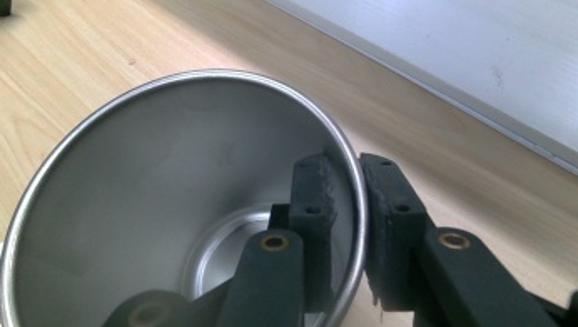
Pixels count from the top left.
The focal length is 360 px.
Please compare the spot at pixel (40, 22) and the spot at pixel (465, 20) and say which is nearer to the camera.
the spot at pixel (465, 20)
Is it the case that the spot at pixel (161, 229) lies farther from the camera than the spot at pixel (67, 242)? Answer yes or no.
yes
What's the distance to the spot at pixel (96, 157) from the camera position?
122 millimetres
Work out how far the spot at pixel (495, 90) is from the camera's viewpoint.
189 millimetres
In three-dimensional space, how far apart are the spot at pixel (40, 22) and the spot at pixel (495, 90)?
333 millimetres
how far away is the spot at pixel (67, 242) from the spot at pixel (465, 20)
232 millimetres
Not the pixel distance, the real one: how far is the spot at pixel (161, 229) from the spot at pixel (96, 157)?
45 millimetres
